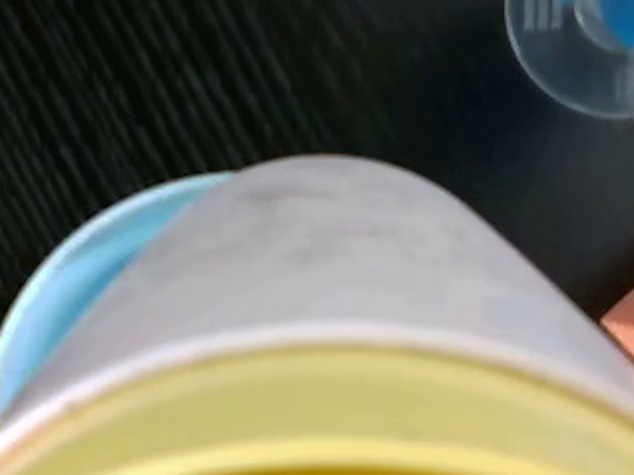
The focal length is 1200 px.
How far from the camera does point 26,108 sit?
276mm

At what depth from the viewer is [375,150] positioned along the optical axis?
28.0 centimetres

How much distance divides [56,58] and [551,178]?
117mm

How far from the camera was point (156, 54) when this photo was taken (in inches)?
10.92

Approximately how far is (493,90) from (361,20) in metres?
0.034

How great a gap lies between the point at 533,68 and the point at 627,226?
1.65 inches

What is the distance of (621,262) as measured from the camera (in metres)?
0.285

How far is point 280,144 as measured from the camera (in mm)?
279

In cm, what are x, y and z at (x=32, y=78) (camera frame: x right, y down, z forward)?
(-6.6, -3.7, 27.6)

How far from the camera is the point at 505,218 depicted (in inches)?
11.10

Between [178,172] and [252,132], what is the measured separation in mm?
19

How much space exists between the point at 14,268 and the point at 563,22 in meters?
0.137

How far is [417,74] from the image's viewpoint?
11.05 inches

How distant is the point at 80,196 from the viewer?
277 millimetres

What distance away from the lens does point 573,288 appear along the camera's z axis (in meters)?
0.282

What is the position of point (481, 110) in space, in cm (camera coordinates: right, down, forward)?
(3.7, -2.9, 28.2)

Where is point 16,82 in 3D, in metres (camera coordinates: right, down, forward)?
(-0.070, -0.036, 0.276)
